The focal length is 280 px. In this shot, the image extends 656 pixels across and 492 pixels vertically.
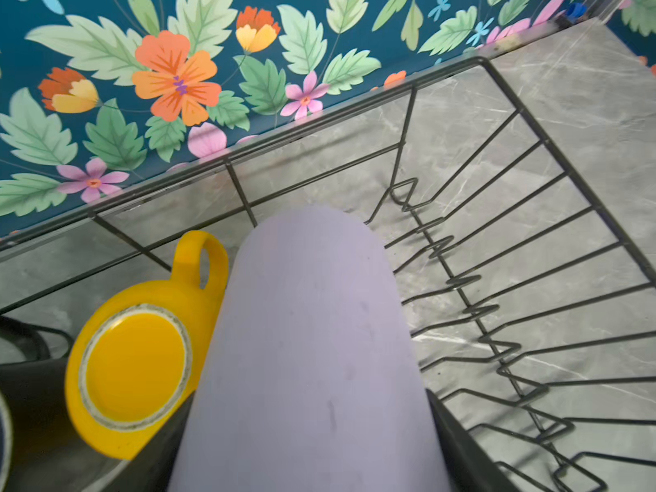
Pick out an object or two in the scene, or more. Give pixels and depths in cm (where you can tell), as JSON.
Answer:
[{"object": "yellow mug", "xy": [136, 366], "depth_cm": 12.3}, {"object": "lilac tumbler", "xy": [310, 332]}]

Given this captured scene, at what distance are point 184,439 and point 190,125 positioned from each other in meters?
0.292

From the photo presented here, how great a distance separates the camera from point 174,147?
0.293 metres

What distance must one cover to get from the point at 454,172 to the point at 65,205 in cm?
42.9

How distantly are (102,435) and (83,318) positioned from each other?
181mm

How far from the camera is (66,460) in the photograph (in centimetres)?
13.8

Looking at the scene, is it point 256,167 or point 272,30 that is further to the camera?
point 256,167

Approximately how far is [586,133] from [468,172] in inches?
6.37

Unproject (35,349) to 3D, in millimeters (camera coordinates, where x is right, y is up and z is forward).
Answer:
(-218, -72, 192)

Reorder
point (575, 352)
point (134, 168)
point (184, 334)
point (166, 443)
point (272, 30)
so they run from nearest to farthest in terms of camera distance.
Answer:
point (166, 443) → point (184, 334) → point (272, 30) → point (575, 352) → point (134, 168)

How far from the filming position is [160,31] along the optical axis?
0.673 feet

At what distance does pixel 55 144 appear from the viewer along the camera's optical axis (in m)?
0.231

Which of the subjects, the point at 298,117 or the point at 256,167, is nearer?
the point at 256,167

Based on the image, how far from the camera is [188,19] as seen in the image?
0.208m

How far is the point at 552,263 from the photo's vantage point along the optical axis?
0.293 meters

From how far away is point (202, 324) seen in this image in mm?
135

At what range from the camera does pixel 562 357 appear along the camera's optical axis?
26.4cm

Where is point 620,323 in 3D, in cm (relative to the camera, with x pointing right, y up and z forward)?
(28.0, -6.9, 27.8)
